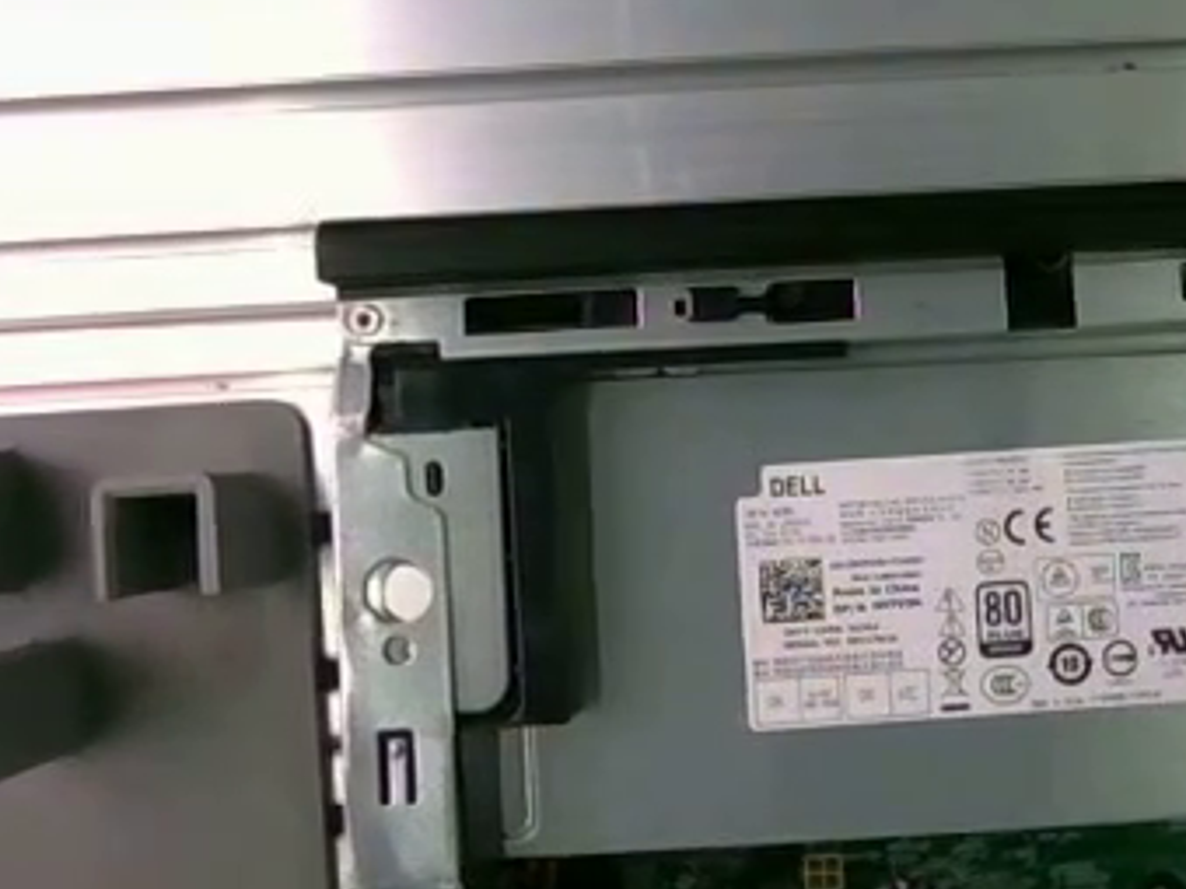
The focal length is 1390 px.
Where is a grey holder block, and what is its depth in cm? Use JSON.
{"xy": [204, 533], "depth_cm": 33.3}
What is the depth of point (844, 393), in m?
0.223
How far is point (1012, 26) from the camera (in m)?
0.386
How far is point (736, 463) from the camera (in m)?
0.223
